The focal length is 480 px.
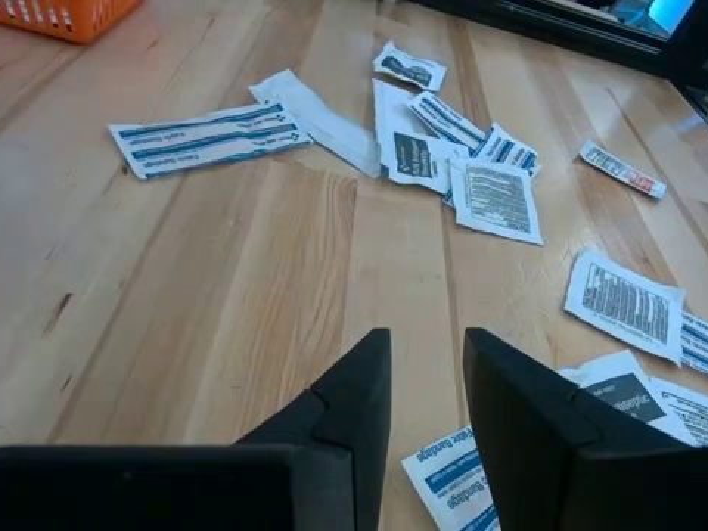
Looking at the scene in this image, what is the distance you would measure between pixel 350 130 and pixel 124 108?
114 mm

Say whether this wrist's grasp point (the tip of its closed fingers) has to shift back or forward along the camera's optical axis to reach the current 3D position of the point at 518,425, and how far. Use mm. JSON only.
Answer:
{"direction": "back", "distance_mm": 36}

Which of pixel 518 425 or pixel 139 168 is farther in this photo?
pixel 139 168

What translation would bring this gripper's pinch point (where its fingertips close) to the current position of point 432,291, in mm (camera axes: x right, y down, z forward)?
(16, -9, 93)

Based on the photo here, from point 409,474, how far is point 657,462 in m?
0.114

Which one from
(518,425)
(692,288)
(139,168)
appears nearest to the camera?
(518,425)

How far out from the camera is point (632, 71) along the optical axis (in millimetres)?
465

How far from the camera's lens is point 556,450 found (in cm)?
6.0

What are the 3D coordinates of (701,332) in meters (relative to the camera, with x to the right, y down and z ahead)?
(0.167, 0.032, 0.217)

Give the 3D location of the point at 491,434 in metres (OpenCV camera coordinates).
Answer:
(0.025, 0.031, 0.084)

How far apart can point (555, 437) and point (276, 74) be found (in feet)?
0.937

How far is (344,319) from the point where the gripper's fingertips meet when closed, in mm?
77

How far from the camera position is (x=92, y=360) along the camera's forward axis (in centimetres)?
15.2

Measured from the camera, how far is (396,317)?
18.8 cm

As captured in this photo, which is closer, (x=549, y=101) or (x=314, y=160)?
(x=314, y=160)

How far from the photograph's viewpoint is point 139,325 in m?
0.164

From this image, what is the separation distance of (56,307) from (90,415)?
0.138 ft

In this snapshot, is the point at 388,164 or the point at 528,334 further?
the point at 388,164

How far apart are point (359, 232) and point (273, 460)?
0.603ft

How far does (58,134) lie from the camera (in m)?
0.219

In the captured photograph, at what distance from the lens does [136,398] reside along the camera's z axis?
0.482 ft

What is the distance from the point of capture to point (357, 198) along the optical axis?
0.765 feet

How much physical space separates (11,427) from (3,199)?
9.5 cm

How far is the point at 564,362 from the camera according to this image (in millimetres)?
190

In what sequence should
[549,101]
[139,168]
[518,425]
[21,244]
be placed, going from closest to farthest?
[518,425] < [21,244] < [139,168] < [549,101]

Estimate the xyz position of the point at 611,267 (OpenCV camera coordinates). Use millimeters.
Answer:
(133, 1, 237)

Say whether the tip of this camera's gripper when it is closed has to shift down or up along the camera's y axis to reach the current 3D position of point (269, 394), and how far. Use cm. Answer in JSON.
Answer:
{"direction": "down", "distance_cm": 2.2}
